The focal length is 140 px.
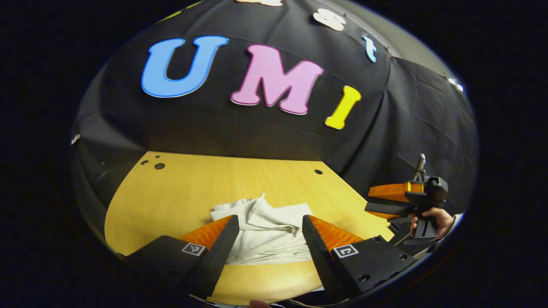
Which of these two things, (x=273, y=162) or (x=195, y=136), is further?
(x=273, y=162)

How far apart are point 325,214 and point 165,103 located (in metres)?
0.774

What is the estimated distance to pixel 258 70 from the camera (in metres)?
0.385

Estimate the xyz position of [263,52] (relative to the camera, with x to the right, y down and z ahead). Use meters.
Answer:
(-0.035, -0.403, 0.340)

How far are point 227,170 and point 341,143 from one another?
1.969ft

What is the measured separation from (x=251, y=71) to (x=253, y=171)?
0.456 metres

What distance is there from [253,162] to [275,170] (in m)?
0.113

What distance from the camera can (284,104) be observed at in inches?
19.54

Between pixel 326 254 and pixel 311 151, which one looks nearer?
pixel 326 254

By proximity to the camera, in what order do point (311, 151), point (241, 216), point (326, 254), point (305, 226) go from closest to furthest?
point (326, 254), point (305, 226), point (241, 216), point (311, 151)

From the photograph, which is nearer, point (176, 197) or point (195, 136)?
point (176, 197)

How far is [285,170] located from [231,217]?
1.788 feet

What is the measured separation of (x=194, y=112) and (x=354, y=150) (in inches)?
34.32

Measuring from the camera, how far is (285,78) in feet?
1.395

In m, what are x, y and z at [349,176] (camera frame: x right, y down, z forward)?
(0.519, 0.157, 0.827)

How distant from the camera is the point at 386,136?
0.655 m

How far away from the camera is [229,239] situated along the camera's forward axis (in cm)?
9.7

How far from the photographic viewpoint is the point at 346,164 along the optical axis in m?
0.799

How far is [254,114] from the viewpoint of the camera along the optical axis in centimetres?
50.7

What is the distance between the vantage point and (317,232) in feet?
0.324

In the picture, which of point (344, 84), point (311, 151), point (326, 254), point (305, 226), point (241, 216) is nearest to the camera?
point (326, 254)

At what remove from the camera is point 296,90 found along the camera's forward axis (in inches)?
18.35

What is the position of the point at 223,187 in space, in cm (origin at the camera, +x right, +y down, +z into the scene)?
(-17.6, 12.2, 44.4)
